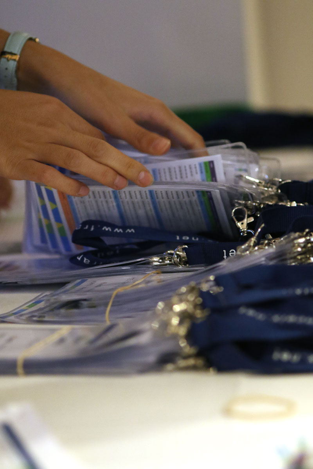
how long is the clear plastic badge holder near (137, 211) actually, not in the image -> 15.9cm
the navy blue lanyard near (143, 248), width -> 1.9cm
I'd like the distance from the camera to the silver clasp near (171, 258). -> 43.0cm
